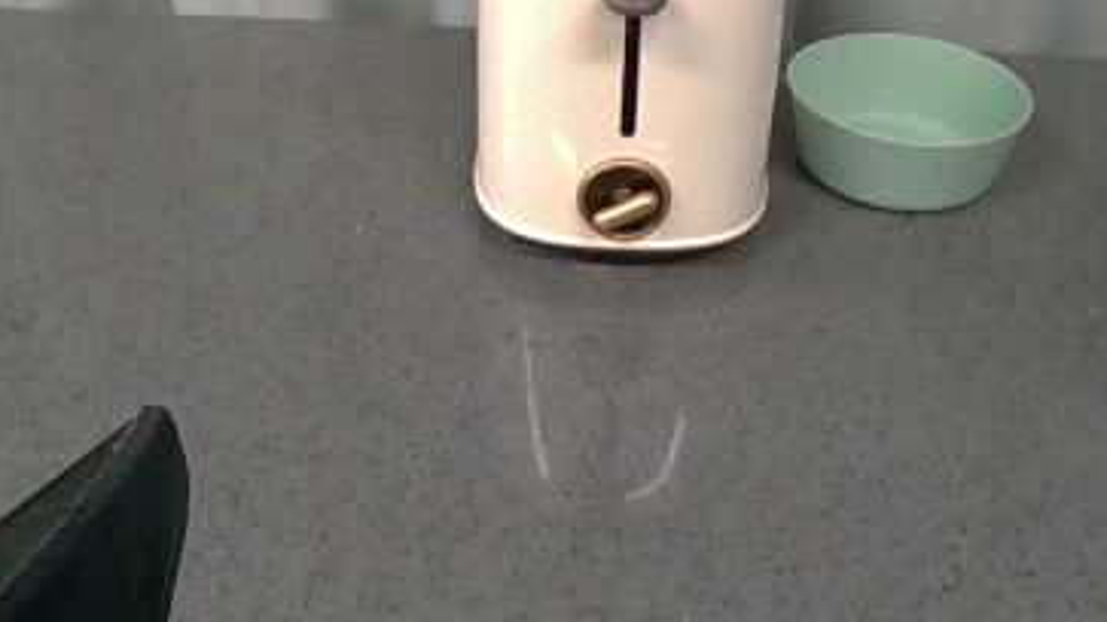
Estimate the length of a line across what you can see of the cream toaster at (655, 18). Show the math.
Actual span ≈ 12.7 cm
Endpoints: (477, 12), (782, 23)
Apparent span = √((782 - 477)² + (23 - 12)²) = 305 px
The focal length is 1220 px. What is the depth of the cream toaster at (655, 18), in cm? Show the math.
Depth = focal length × actual span / apparent span = 1220 × 12.7 / 305 = 50.8 cm
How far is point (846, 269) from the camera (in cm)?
55.6
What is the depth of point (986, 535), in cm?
41.9
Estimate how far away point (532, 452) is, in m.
0.450
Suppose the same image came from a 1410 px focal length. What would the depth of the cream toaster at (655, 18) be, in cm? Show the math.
Depth = focal length × actual span / apparent span = 1410 × 12.7 / 305 = 58.7 cm
